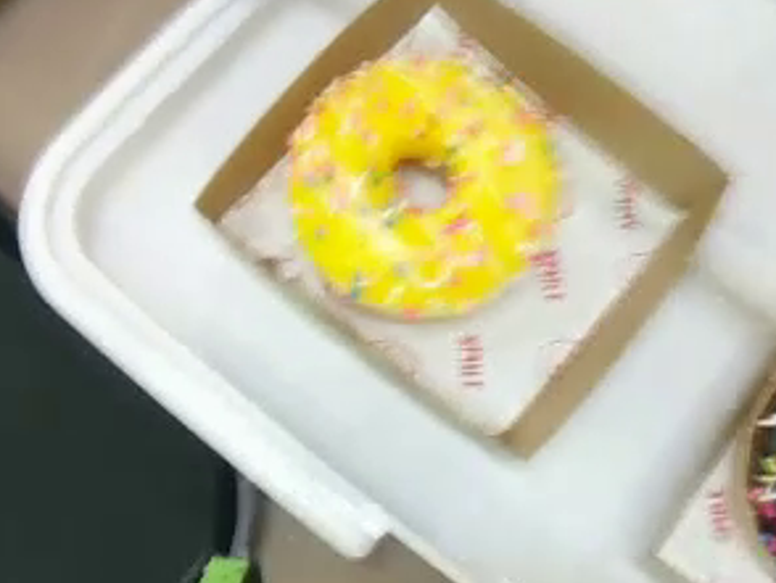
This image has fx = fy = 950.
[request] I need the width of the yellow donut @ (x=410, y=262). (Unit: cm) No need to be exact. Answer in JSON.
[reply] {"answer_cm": 9}
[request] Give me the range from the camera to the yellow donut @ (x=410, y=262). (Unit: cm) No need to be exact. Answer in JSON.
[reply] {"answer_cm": 31}
